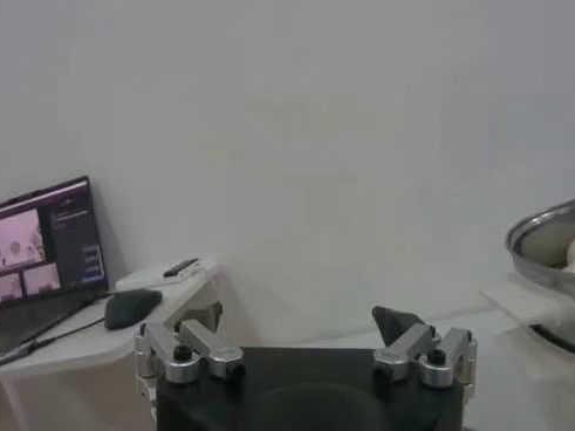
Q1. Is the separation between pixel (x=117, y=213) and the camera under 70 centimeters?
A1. no

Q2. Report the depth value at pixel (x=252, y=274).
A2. roughly 79.2 centimeters

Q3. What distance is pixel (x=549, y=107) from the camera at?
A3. roughly 62.5 centimeters

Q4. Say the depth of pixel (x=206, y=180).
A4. roughly 78.3 centimeters

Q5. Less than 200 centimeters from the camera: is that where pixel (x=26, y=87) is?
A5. yes

